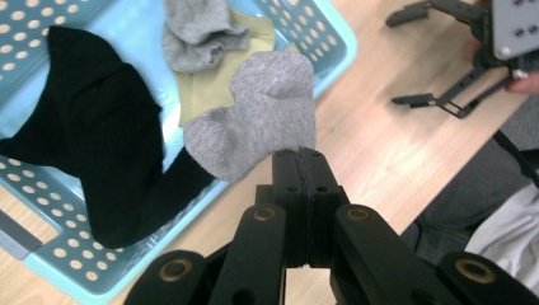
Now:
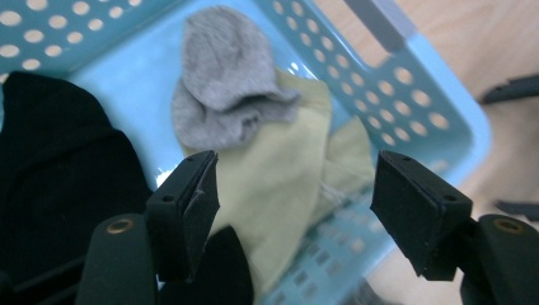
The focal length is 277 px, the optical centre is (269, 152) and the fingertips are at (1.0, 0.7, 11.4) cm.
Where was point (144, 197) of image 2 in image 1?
[154, 108]
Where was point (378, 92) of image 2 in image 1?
[300, 23]
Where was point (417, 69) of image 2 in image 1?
[313, 6]
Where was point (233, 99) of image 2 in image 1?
[202, 36]
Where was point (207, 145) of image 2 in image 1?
[189, 69]
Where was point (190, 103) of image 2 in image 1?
[174, 41]
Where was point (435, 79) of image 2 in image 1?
[322, 12]
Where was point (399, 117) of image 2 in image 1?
[314, 40]
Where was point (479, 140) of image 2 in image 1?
[349, 50]
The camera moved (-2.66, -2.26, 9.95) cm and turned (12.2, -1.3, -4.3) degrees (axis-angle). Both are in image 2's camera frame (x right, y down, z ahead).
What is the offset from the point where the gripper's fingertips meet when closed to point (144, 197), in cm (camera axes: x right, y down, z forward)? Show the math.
Same point in image 1: (154, 108)
Lens distortion: small
Corrected for the turn = (154, 108) rotated by (-12.2, 1.3, 4.3) degrees = (164, 159)
Disparity in y = 159 - 197 = -38 px
Pixels from centre = 159 - 152 = 7 px
Depth = (focal length * move down - pixels from centre * move ahead) / disparity = (277 * (-2.26) - 7 * 9.95) / (-38) = (-626.02 - 69.65) / (-38) = -695.67 / (-38) = 18.3 cm
Right of the camera = (x - centre x) * depth / focal length = (144 - 269) * 18.3 / 277 = -8.3 cm
Down from the camera = (y - centre y) * depth / focal length = (197 - 152) * 18.3 / 277 = 3.0 cm
From the fingertips = (right, down, depth) - fingertips = (-8.3, 3.0, 18.3) - (1.0, 0.7, 11.4) = (-9.3, 2.3, 6.9) cm
Between the fingers? no
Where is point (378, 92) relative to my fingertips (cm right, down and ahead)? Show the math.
Same point in image 1: (300, 23)
Lens distortion: small
Corrected for the turn = (300, 23) rotated by (-12.2, 1.3, 4.3) degrees = (311, 92)
Disparity in x = 311 - 378 = -67 px
Pixels from centre = 311 - 269 = 42 px
Depth = (focal length * move right - pixels from centre * move ahead) / disparity = (277 * (-2.66) - 42 * 9.95) / (-67) = (-736.82 - 417.9) / (-67) = -1154.72 / (-67) = 17.2 cm
Right of the camera = (x - centre x) * depth / focal length = (378 - 269) * 17.2 / 277 = 6.8 cm
Down from the camera = (y - centre y) * depth / focal length = (92 - 152) * 17.2 / 277 = -3.7 cm
From the fingertips = (right, down, depth) - fingertips = (6.8, -3.7, 17.2) - (1.0, 0.7, 11.4) = (5.8, -4.4, 5.8) cm
Between the fingers? no
